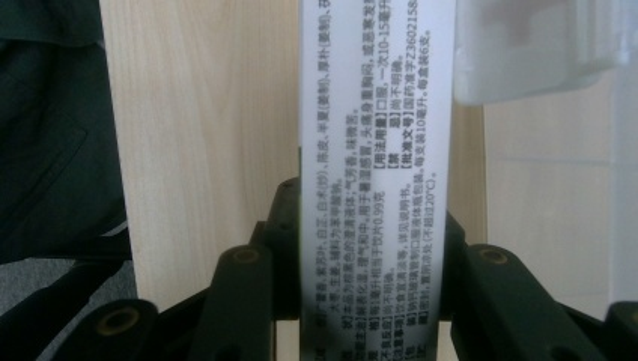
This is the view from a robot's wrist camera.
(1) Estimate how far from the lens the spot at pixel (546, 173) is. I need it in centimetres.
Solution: It's about 20.2 cm away.
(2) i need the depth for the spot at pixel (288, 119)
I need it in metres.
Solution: Close to 0.193 m.
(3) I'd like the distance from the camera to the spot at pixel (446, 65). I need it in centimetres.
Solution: 6.1 cm, roughly.
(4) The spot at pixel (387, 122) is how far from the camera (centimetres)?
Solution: 6.1 cm.
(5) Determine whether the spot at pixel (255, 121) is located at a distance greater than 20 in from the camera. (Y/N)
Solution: N.
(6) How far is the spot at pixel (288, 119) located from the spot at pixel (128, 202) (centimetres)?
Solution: It's about 10.9 cm.
